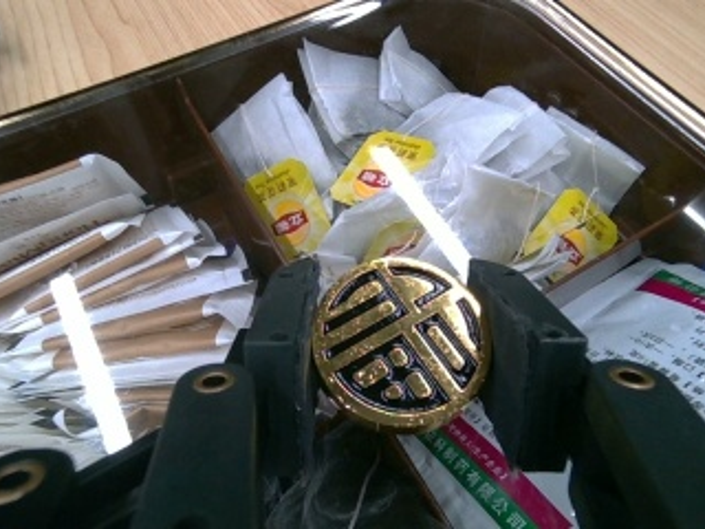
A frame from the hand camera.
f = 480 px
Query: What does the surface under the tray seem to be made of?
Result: Light wood or wood-look laminate
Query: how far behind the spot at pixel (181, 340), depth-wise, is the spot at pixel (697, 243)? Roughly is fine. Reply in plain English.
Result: Depth difference is 3 centimeters.
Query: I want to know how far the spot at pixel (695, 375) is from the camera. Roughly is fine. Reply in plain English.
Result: Looks like 12 centimeters.
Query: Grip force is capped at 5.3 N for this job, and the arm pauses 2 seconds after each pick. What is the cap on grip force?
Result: 5.3 N
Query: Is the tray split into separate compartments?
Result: Yes, it has dividers.
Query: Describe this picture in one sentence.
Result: A dark gripper holds a round gold-and-black piece over a divided brown tray of tea bags, paper sachets and printed packets on a wooden surface.
